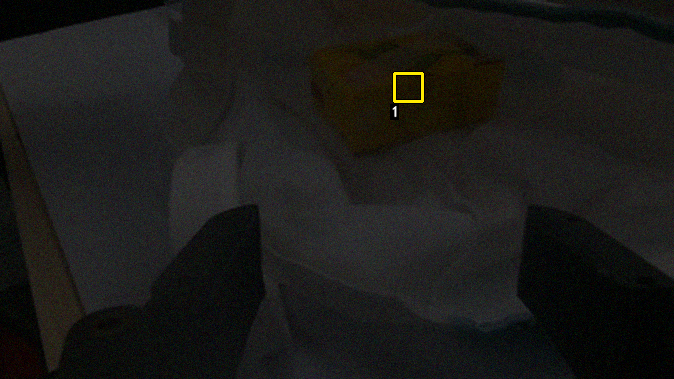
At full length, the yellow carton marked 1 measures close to 5 inches.
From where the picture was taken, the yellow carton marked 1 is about 9 inches away.
